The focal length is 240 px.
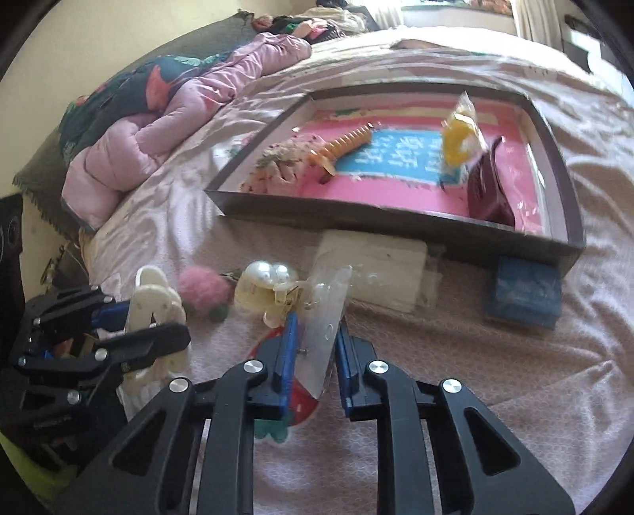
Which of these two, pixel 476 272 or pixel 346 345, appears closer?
pixel 346 345

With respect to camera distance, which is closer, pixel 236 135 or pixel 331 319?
pixel 331 319

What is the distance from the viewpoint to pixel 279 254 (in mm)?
179

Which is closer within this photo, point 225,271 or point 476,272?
point 476,272

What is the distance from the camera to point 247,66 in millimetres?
722

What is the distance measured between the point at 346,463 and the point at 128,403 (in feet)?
0.68

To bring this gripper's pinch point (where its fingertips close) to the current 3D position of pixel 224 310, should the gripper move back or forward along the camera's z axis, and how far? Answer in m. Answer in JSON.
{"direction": "forward", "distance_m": 0.037}

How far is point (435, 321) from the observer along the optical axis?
11.0cm

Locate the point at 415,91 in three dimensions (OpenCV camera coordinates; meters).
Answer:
(0.123, -0.206, 0.226)

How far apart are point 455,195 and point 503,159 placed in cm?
7.6

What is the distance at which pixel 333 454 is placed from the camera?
90mm

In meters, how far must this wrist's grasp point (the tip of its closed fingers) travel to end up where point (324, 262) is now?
0.04

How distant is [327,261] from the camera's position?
151mm

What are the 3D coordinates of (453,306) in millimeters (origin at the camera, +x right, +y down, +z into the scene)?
(73, 24, 111)

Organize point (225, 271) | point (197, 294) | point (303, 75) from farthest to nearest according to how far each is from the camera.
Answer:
point (303, 75)
point (225, 271)
point (197, 294)

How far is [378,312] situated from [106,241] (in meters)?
0.56

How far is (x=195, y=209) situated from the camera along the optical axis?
0.27m

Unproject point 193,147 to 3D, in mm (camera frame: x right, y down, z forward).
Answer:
(-275, -257, 464)

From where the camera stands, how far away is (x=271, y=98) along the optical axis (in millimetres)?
484

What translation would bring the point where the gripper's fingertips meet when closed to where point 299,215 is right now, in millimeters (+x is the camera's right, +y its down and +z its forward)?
(-11, -67, 38)

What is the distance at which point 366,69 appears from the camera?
0.38 m

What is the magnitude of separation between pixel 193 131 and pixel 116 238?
490 millimetres

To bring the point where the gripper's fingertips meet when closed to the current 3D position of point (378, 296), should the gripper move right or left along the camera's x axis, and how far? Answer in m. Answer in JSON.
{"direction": "right", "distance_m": 0.034}

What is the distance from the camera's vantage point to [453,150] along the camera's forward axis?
0.507 feet

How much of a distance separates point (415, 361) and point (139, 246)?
357 millimetres

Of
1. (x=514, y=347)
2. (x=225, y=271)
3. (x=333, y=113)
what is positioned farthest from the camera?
(x=333, y=113)

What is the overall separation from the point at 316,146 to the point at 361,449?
9.26 inches
